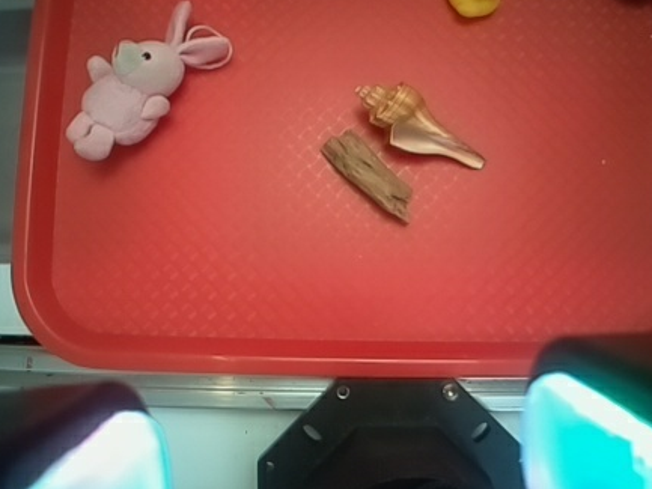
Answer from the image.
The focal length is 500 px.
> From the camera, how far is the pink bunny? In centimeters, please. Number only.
27.0
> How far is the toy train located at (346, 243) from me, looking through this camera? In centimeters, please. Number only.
Not found
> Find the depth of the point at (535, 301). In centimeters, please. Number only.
28.3
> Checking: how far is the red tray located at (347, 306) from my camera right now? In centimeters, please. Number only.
28.7
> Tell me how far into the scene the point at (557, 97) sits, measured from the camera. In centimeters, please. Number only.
29.2
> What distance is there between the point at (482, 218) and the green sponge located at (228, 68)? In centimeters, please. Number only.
Not found
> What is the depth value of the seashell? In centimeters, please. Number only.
26.8
